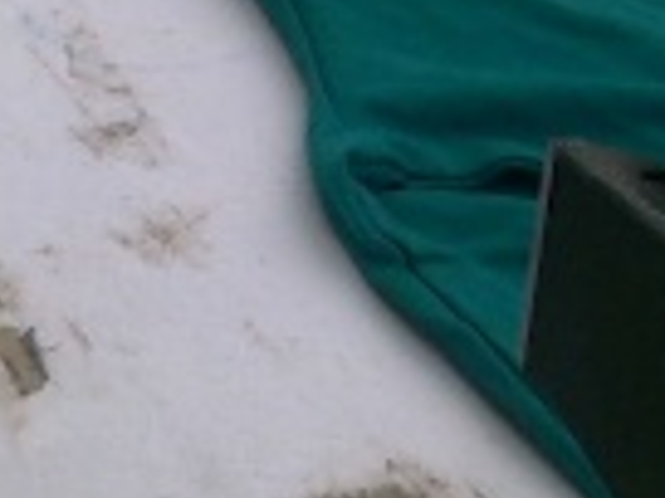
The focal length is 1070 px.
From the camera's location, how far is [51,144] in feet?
0.73

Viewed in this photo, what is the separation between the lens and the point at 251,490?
0.523ft

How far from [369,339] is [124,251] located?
0.05m

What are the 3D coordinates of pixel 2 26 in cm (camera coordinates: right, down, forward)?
(-8.4, -5.7, 25.9)

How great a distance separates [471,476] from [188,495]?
43mm

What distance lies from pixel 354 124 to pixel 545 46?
58mm

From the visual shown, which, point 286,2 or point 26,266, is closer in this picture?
point 26,266

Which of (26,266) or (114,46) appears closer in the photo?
(26,266)

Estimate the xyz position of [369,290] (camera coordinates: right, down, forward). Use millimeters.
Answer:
(6, 7, 199)

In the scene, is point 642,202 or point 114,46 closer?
point 642,202

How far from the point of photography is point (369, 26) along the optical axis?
0.832 feet

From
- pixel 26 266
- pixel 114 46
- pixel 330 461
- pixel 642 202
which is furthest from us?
pixel 114 46

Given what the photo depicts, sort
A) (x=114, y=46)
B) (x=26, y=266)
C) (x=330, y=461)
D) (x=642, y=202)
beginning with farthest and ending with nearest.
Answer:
(x=114, y=46) > (x=26, y=266) > (x=330, y=461) > (x=642, y=202)

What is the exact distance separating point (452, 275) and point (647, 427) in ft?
0.32

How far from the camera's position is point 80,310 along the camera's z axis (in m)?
0.18

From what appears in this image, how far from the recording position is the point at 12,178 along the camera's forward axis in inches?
8.31

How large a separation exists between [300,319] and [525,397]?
4.0 centimetres

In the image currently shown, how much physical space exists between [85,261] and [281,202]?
43 mm

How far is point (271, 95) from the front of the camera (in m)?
0.25

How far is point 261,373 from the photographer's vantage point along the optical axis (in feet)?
0.58

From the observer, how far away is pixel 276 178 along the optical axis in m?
0.22

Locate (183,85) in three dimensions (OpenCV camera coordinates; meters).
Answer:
(-0.036, -0.039, 0.247)

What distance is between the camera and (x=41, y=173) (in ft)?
0.70
